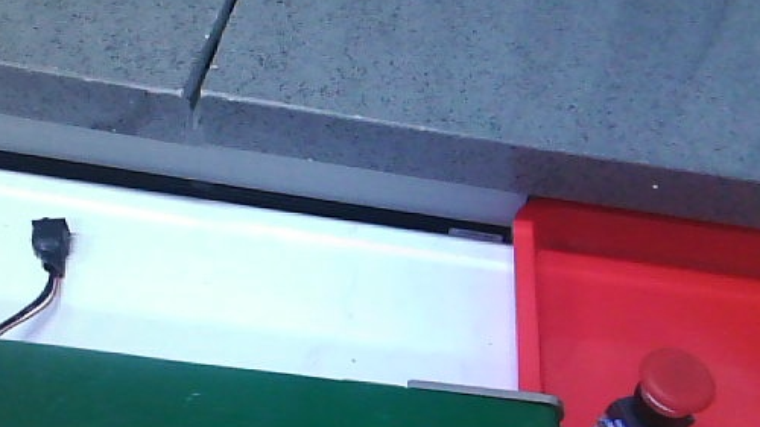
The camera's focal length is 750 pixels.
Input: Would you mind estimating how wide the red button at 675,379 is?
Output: ~3.5 centimeters.
